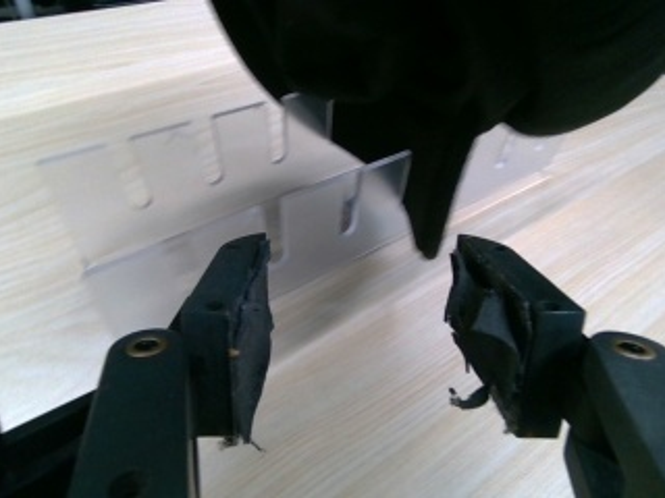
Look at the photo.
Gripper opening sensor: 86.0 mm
What's the camera depth reading for the slotted rack at (x=227, y=198), in inches?
Answer:
10
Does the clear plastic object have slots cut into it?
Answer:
Yes, it has several slots cut into it.
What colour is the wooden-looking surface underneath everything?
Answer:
Light beige
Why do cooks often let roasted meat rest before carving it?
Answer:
Resting helps the meat keep more of its juices when it is cut.
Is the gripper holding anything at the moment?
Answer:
No, its jaws are open with nothing between them.
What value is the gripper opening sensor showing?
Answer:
86.0 mm
